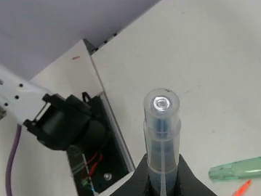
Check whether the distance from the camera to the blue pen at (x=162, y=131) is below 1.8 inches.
no

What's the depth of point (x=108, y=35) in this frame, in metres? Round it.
0.75

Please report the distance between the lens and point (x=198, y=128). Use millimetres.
462

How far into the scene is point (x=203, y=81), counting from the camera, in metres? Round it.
0.50

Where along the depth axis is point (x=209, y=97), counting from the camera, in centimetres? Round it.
48

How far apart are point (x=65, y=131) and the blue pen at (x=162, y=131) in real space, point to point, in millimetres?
378

